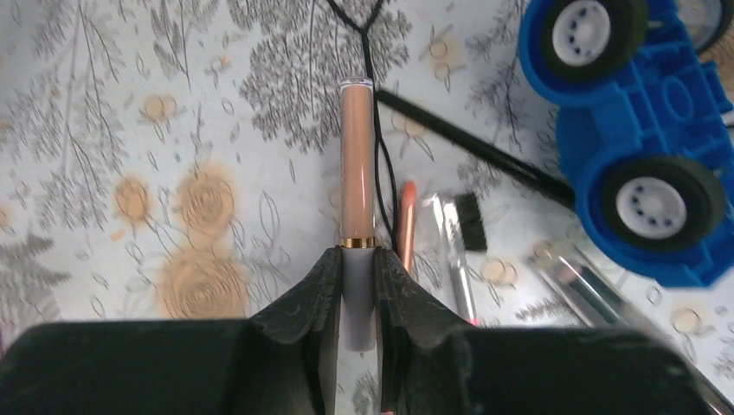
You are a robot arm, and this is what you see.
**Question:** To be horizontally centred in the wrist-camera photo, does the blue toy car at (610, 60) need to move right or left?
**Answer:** Left.

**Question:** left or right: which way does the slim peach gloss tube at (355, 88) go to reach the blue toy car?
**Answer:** Right.

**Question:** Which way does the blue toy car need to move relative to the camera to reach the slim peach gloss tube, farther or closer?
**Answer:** Farther.

